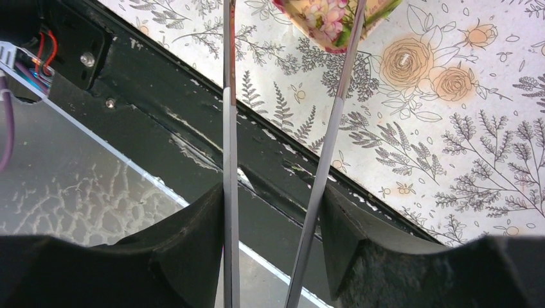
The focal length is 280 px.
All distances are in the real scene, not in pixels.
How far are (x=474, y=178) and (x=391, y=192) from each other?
6.8cm

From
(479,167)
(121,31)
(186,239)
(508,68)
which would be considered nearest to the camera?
(186,239)

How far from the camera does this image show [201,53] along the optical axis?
0.886 feet

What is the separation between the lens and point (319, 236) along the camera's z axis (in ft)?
0.923

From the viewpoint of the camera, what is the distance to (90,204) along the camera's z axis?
348mm

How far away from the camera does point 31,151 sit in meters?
0.353

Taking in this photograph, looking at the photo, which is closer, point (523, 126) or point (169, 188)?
point (523, 126)

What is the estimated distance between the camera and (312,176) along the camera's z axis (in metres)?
0.271

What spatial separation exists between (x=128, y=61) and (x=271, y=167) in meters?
0.188

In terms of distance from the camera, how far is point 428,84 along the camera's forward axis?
228mm

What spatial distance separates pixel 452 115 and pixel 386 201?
0.093 meters

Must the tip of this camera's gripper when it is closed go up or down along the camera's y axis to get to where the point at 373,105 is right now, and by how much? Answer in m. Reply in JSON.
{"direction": "up", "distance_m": 0.064}

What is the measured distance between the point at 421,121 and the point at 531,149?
0.279 feet

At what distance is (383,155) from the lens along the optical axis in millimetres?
250

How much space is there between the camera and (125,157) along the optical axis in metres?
0.317

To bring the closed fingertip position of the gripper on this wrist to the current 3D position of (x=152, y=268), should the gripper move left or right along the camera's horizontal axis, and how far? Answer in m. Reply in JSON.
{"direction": "left", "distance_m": 0.025}

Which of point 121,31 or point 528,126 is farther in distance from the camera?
point 121,31

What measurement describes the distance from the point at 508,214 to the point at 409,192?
0.081 m

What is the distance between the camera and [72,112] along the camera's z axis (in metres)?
0.321

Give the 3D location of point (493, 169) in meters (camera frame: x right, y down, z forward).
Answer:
(0.183, 0.011, 0.230)

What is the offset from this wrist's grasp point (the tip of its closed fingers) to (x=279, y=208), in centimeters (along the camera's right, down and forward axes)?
(0.5, 3.4, 13.6)

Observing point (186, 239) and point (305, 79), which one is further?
point (305, 79)

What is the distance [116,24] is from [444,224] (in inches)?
14.88

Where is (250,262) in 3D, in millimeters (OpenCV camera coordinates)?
(-27, 117, 308)

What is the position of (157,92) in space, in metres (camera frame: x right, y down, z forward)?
(-0.124, -0.068, 0.291)

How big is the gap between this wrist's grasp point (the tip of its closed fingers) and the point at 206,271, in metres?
0.058

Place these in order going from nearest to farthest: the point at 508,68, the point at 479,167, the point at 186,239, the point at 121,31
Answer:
the point at 186,239
the point at 508,68
the point at 479,167
the point at 121,31
